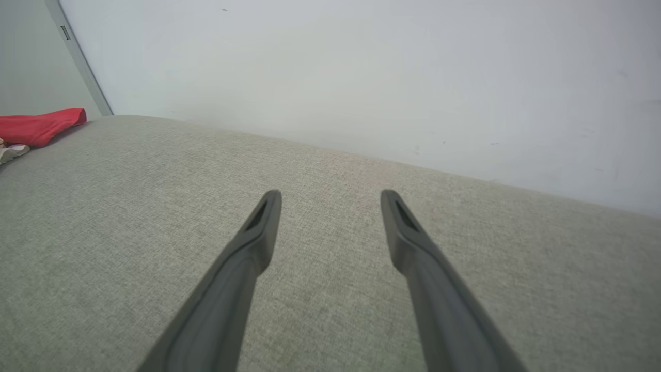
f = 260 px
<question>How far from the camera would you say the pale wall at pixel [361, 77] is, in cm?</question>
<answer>41.9 cm.</answer>
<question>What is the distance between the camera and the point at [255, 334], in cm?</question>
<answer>13.7 cm.</answer>
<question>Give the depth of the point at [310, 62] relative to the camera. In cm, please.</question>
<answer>44.3 cm.</answer>
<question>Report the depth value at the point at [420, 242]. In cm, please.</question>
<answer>7.9 cm.</answer>
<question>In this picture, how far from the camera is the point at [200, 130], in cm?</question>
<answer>40.8 cm.</answer>
